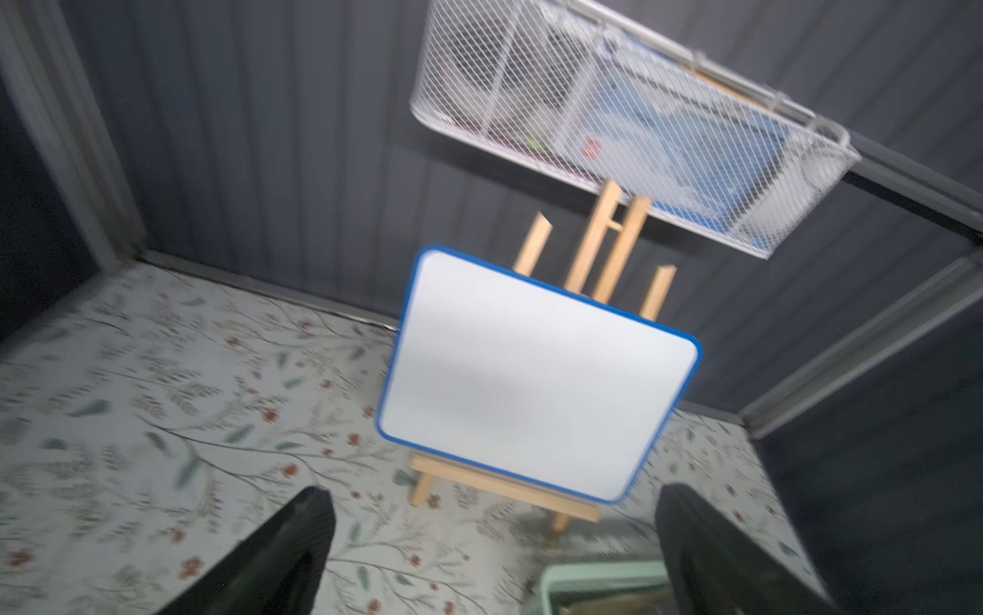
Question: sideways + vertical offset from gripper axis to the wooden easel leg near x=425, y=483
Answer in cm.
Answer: 7.7 cm to the left / 26.7 cm down

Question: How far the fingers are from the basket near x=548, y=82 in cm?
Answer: ~31.1 cm

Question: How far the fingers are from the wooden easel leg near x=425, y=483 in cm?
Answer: ~34.8 cm

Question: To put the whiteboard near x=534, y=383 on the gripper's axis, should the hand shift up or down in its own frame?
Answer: down

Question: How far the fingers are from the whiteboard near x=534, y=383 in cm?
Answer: ~26.9 cm

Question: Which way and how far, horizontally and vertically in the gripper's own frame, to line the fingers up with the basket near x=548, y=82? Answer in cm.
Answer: 4.9 cm to the right / 11.6 cm up

